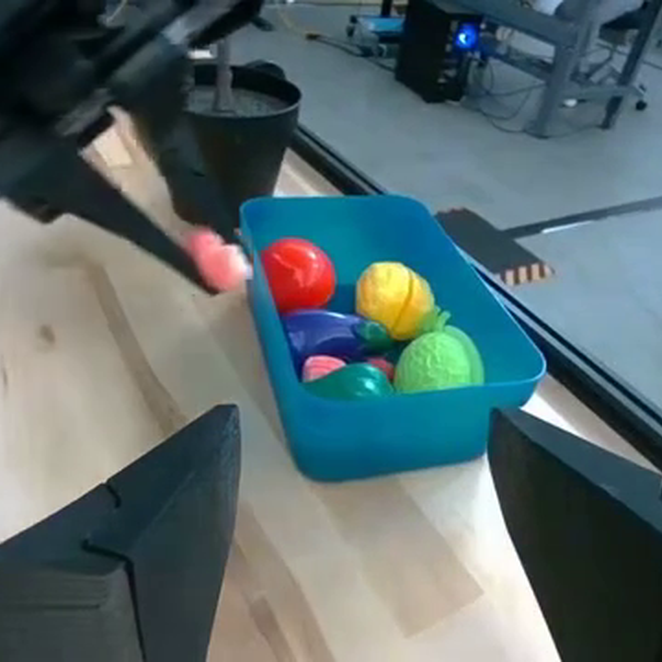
If you push the bright green rounded toy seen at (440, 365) sideways from its right side, as seen from the camera, does it move away from the gripper or toward the gripper? Return JSON. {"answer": "toward the gripper"}
In a left-to-right mirrored copy of this picture, which half holds the bright green rounded toy: left or right? Return JSON. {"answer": "left"}
